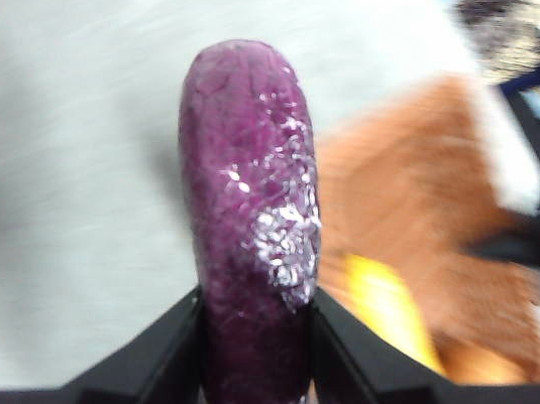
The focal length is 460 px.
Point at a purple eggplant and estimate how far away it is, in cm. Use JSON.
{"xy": [244, 125], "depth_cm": 10.2}
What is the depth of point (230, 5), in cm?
48.0
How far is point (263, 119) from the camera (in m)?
0.10
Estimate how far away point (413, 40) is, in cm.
67.5
